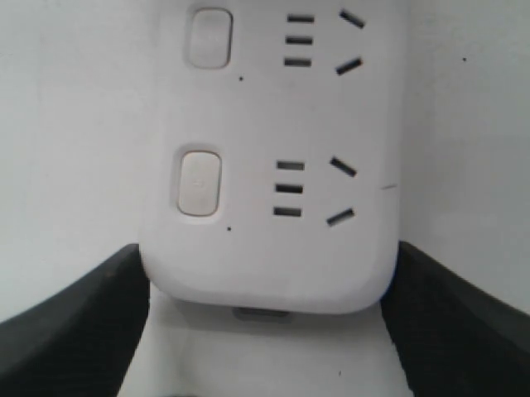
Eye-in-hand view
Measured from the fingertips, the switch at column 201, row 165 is 4 cm away.
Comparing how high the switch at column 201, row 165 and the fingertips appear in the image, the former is higher.
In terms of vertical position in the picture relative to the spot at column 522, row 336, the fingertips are further up.
